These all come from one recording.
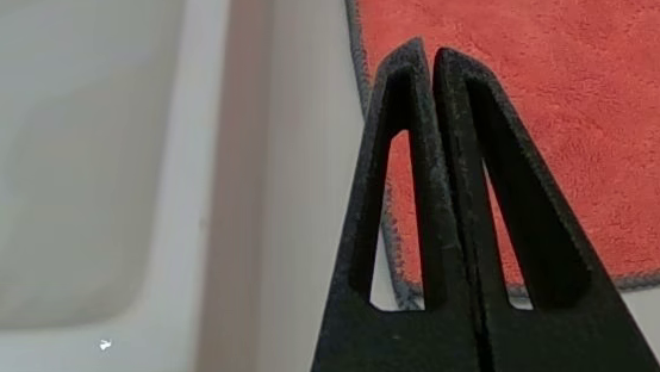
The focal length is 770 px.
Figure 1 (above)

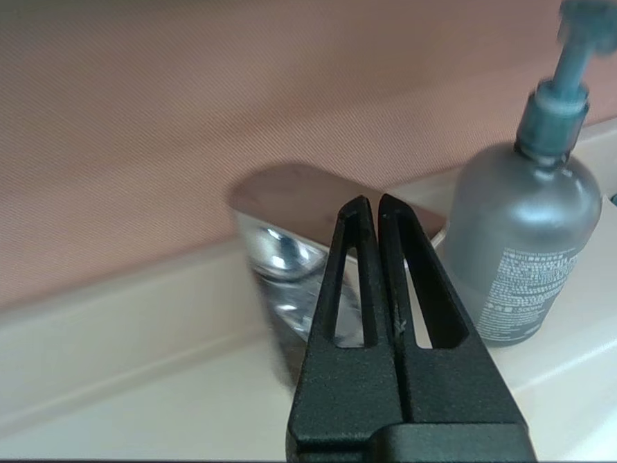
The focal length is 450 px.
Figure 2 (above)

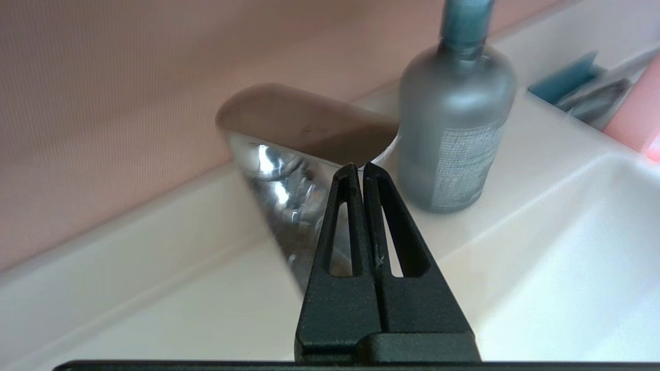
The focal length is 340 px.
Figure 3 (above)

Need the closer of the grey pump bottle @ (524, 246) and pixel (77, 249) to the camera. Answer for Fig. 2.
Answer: The grey pump bottle @ (524, 246).
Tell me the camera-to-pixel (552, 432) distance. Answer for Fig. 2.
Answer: About 30.4 cm.
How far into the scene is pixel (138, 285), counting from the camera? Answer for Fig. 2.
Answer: About 30.7 cm.
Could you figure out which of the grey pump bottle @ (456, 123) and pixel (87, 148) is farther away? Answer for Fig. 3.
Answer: Pixel (87, 148).
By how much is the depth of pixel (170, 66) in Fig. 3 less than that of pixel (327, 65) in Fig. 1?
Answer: 6.5 cm.
